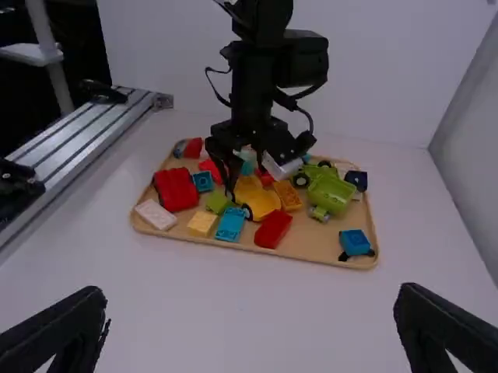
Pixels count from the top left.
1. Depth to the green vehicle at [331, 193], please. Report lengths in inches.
Roughly 19.6 in from the viewpoint.
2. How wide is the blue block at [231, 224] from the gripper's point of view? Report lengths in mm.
Looks like 36 mm.
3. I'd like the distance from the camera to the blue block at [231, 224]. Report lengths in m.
Looks like 0.451 m.
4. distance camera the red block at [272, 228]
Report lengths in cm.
Its depth is about 44.7 cm.
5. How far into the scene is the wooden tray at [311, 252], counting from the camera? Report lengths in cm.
Estimated at 44.8 cm.
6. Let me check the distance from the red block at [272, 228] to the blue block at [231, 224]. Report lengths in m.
The distance is about 0.061 m.
